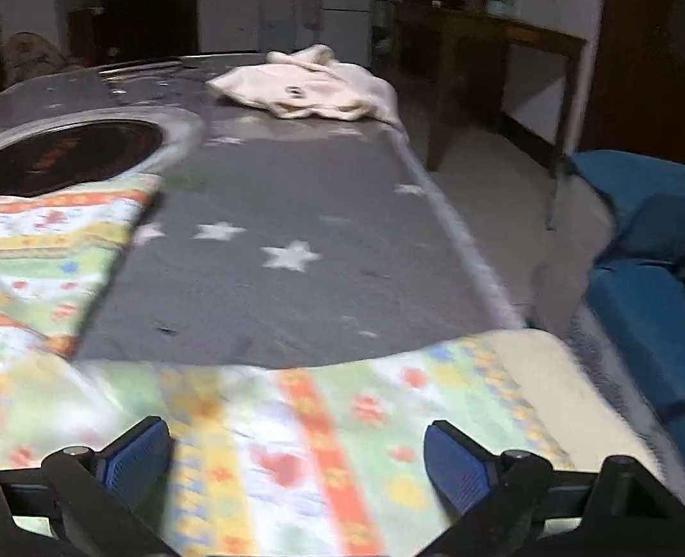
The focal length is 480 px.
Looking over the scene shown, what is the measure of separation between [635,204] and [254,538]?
997 millimetres

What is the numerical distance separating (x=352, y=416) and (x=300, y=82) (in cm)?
43.9

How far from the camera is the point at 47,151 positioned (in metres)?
0.417

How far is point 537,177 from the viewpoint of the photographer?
2327 mm

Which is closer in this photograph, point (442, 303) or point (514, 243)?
point (442, 303)

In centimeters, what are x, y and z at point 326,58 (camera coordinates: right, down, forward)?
(-1.7, -31.0, 62.1)

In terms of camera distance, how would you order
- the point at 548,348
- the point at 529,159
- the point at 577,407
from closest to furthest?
1. the point at 577,407
2. the point at 548,348
3. the point at 529,159

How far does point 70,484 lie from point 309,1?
479.3cm

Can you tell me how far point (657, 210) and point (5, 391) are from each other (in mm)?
1088

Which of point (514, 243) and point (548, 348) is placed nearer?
point (548, 348)

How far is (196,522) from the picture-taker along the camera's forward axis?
0.127 metres

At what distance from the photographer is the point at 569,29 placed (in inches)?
78.81

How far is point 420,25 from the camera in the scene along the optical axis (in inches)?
81.78

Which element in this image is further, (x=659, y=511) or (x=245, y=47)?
(x=245, y=47)

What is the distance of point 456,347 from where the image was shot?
0.196 meters

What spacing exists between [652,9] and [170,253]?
2.444 meters

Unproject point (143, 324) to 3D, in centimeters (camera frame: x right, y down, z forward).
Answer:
(-9.1, 2.0, 20.4)

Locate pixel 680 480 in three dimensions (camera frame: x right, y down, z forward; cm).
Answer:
(58.6, 32.2, 60.2)

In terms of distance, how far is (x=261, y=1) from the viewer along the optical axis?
4028 millimetres

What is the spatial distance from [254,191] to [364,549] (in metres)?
0.257

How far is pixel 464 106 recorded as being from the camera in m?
3.250

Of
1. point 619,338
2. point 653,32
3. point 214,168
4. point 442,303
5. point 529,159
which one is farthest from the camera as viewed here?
point 529,159

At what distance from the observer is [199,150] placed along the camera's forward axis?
1.303 feet
